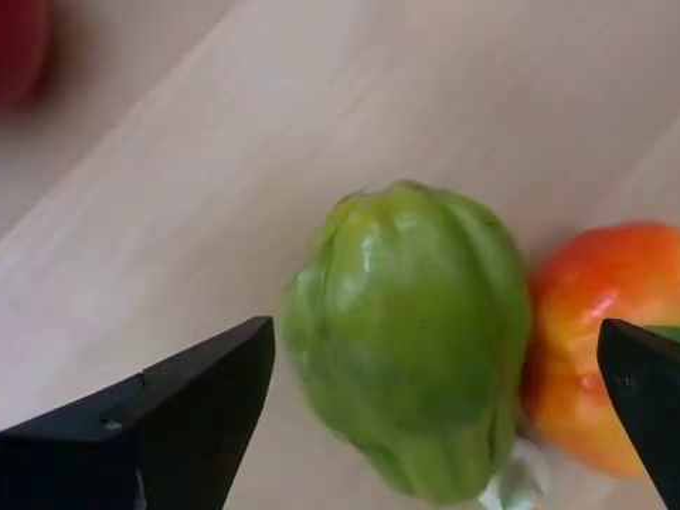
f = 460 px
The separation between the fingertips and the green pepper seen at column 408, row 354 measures 0.3 in.
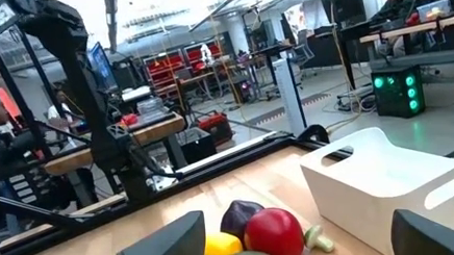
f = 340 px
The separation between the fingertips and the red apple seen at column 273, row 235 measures 10.7 in.
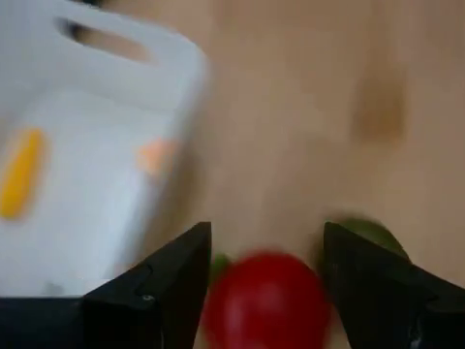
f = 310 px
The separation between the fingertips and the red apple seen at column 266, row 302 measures 2.2 in.
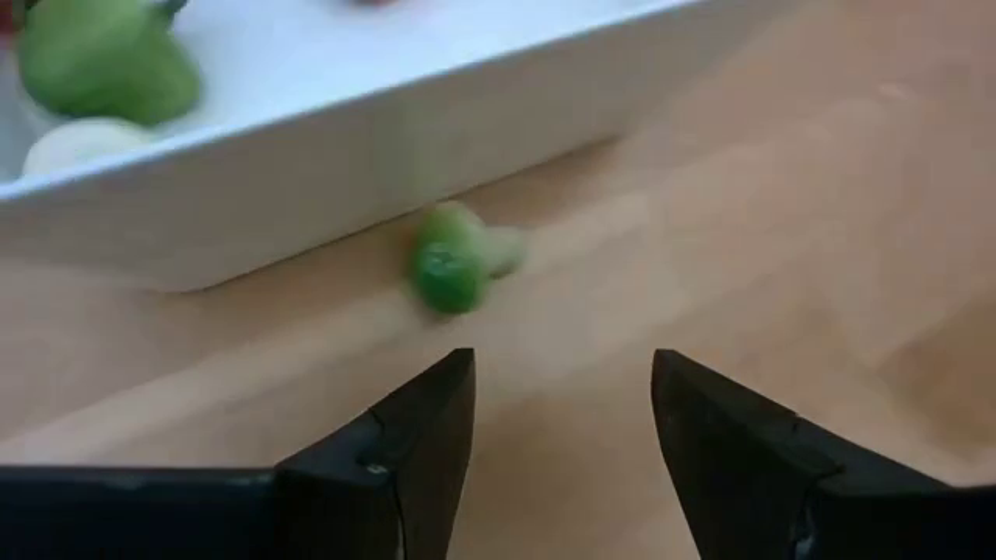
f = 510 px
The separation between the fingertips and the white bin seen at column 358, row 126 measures 2.5 in.
